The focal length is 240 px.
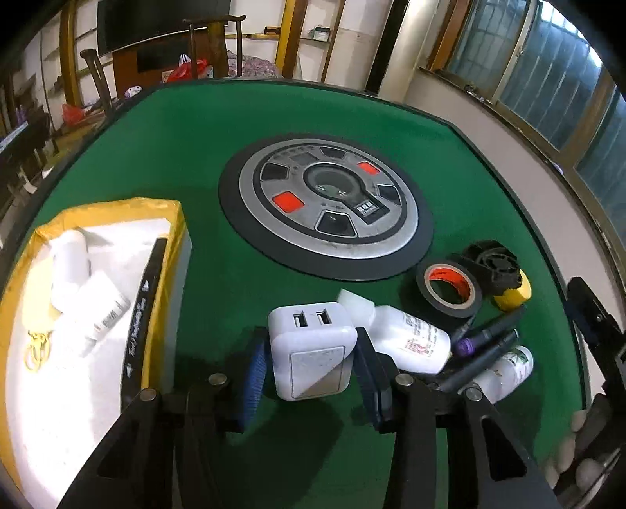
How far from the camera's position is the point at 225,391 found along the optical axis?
0.233ft

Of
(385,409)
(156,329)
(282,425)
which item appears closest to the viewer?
(385,409)

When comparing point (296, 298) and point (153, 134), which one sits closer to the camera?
point (296, 298)

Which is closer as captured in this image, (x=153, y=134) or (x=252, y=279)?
(x=252, y=279)

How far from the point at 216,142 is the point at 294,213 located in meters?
0.16

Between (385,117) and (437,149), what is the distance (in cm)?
12.6

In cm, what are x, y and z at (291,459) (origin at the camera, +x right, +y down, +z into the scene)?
(-1.0, 10.8, 10.5)

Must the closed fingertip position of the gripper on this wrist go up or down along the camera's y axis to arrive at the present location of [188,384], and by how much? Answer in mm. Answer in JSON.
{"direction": "down", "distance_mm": 33}

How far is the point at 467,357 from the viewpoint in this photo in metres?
0.13

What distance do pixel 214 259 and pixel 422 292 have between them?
153 mm

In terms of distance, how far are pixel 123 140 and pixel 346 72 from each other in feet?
6.66

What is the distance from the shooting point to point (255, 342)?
102 millimetres

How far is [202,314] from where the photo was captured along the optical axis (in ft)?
0.47

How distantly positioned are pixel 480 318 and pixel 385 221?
0.13 meters

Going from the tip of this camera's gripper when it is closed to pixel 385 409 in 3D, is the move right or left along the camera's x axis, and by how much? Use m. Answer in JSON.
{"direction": "right", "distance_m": 0.025}

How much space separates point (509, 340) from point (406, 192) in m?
0.20

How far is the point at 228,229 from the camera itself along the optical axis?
183 mm

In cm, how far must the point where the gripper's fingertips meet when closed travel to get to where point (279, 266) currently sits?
6.0

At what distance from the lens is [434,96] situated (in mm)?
1218

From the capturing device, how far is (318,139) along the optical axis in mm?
287

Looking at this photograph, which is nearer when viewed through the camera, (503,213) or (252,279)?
(252,279)

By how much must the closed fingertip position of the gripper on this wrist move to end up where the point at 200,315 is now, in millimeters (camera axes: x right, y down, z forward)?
(-70, -5, 12)

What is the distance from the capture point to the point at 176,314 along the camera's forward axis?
0.428 feet

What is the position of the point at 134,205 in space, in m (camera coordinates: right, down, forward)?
(-0.116, -0.043, 0.125)

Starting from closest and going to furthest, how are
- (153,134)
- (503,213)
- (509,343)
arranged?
(509,343) → (153,134) → (503,213)

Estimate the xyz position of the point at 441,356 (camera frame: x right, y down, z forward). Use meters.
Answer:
(0.081, 0.053, 0.125)

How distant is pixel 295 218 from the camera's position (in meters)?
0.20
